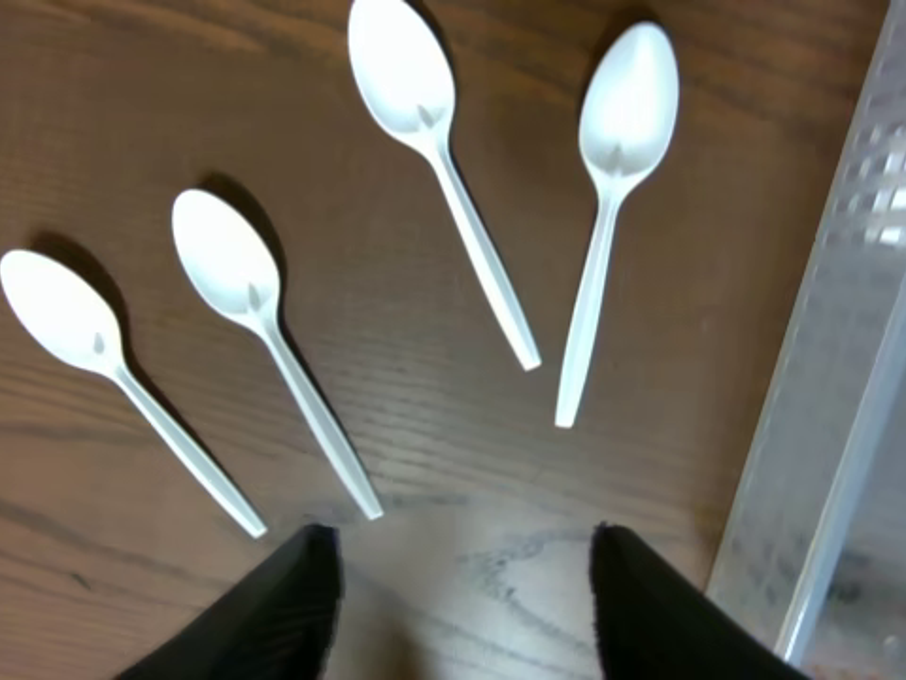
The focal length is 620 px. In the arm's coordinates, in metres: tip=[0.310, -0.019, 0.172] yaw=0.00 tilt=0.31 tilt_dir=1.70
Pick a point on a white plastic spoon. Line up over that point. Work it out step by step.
White plastic spoon: at (65, 314)
Going straight down, the gripper lands at: (471, 357)
Offset right in the picture ~ -0.183 m
Offset up in the picture ~ 0.017 m
Picture right, in the arm's axes = (cos(yaw), sin(yaw)) = (cos(0.00), sin(0.00)) = (1.000, 0.000)
Picture up, in the arm's axes = (-sin(yaw), cos(yaw)) = (0.000, 1.000)
Move = offset right * picture right + offset up * picture up = -0.183 * (1.000, 0.000) + 0.017 * (0.000, 1.000) = (-0.183, 0.017) m
New position = tip + move = (0.310, -0.019) + (-0.183, 0.017) = (0.127, -0.002) m
Length of the move = sqrt((-0.183)**2 + 0.017**2) = 0.184 m
Lined up already (within 0.02 m)? 0.184 >= 0.02, so no
